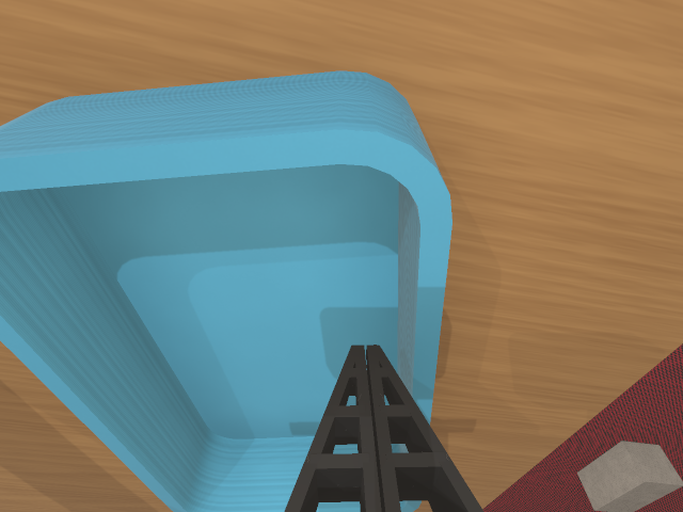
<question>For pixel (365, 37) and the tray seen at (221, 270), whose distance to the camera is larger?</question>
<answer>The tray seen at (221, 270).</answer>
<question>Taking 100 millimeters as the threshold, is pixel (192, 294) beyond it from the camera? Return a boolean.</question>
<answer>True</answer>
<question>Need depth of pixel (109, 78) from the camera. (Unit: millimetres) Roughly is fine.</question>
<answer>114 millimeters.</answer>
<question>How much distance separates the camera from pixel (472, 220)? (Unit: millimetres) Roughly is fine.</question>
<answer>145 millimeters.</answer>
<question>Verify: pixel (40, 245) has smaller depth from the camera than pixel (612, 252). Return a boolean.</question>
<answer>True</answer>
